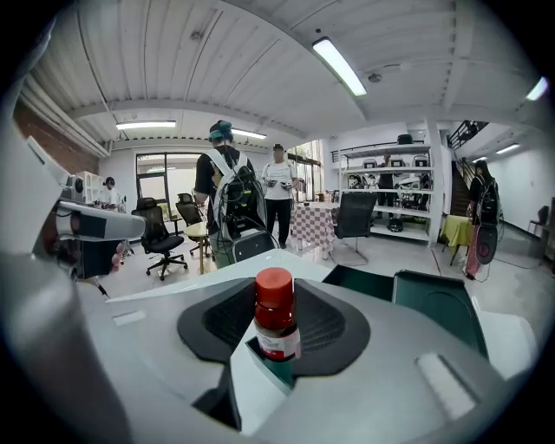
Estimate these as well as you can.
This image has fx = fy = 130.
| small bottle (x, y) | (274, 316) |
